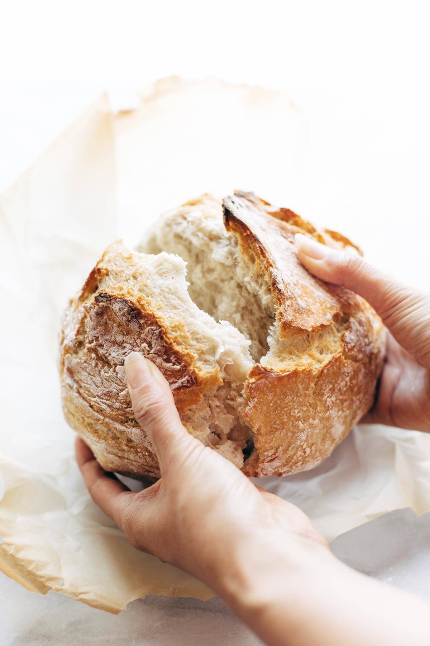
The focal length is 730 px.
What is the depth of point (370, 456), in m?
0.607
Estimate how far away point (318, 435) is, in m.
0.515
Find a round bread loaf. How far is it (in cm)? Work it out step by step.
Location: (222, 340)
Opposite edges: (62, 335), (382, 347)
Size in the image = √((382 − 62)² + (347 − 335)²) = 320 px
Real size ≈ 22.0 cm
Depth = focal length × real size ÷ size in the image = 730 × 22.0 ÷ 320 = 50.2 cm
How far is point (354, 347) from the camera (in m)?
0.532
